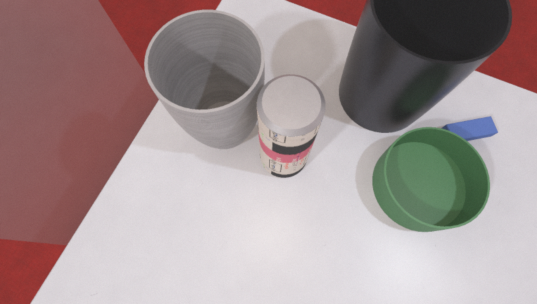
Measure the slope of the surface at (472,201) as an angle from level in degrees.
89
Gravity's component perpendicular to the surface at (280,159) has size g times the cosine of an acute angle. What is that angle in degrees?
90
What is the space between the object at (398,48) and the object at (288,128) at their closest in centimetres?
6.1
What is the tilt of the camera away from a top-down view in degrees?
19
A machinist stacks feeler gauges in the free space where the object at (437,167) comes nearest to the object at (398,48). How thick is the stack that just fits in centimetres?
1.1
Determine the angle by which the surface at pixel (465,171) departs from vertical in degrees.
2
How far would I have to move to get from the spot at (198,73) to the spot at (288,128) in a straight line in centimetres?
15.2
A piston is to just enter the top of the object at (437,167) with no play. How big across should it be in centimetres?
9.9
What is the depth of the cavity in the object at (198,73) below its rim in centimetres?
13.1
